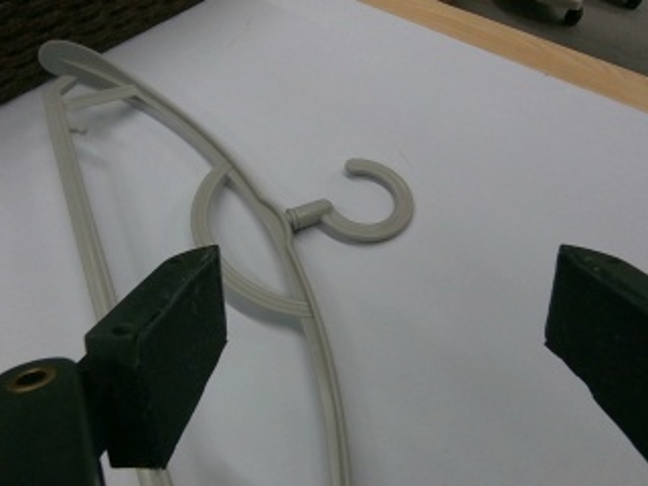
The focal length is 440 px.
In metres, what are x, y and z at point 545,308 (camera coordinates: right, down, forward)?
(0.122, 0.036, 0.234)

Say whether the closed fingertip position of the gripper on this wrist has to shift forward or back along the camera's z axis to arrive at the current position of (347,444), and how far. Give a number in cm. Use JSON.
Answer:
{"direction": "forward", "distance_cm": 8.1}

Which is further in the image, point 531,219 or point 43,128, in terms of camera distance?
point 43,128

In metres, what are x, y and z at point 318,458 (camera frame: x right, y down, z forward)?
(-0.002, 0.094, 0.191)

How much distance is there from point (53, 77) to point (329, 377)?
0.31 metres

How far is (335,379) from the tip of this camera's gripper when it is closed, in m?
0.11

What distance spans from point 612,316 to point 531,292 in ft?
0.57

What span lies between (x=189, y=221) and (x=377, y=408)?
15.1 cm

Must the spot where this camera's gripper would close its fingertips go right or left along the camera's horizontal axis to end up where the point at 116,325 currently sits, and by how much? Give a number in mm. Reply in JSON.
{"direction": "left", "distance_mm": 46}

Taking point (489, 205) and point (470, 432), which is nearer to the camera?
point (470, 432)

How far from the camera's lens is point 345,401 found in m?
0.20

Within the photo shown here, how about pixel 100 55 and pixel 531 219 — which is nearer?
pixel 531 219

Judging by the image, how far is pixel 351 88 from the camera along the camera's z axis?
0.34 m

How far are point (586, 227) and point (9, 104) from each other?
15.86 inches

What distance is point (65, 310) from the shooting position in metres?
0.23

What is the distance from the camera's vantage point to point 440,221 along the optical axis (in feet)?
0.88

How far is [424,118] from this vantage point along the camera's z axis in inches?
12.78

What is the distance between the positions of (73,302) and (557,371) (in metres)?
0.25

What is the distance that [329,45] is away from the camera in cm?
37.8

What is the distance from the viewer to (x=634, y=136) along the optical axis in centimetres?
31.9

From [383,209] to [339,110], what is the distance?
98 mm

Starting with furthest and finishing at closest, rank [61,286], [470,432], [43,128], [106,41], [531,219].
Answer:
[106,41] → [43,128] → [531,219] → [61,286] → [470,432]

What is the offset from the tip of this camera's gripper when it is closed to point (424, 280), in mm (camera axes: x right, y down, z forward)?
(41, 14, 132)

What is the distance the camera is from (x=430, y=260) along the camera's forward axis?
252 millimetres

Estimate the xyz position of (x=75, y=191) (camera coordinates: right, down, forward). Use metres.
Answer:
(-0.151, -0.032, 0.276)

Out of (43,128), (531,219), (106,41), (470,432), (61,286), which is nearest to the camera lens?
(470,432)

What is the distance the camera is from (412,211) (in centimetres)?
26.9
